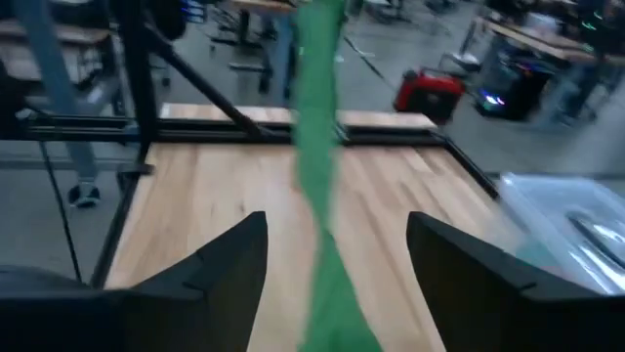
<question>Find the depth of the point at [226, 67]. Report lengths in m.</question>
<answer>Its depth is about 3.136 m.</answer>
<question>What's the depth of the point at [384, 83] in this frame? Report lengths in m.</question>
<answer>The camera is 3.438 m from the point at [384, 83].</answer>
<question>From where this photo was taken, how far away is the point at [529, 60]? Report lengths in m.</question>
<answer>About 3.102 m.</answer>
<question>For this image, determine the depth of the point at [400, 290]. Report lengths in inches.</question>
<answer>Close to 18.6 in.</answer>
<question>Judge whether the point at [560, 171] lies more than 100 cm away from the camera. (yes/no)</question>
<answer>Yes.</answer>
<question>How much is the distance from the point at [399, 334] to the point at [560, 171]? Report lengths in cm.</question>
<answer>Around 287.2 cm, point to point.</answer>
